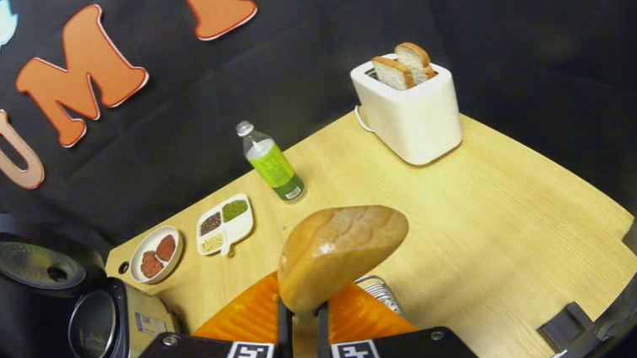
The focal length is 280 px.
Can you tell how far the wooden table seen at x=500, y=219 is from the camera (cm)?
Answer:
The image puts the wooden table seen at x=500, y=219 at a depth of 32.0 centimeters.
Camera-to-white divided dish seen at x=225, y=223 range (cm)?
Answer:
The distance from the camera to the white divided dish seen at x=225, y=223 comes out to 57.9 centimeters.
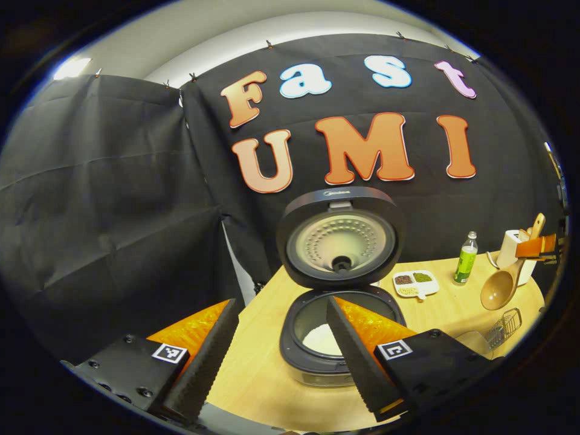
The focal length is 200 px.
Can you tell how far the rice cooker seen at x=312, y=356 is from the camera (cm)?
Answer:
The image puts the rice cooker seen at x=312, y=356 at a depth of 22.9 centimeters.
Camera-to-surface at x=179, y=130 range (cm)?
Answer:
The distance from the camera to the surface at x=179, y=130 comes out to 85.7 centimeters.
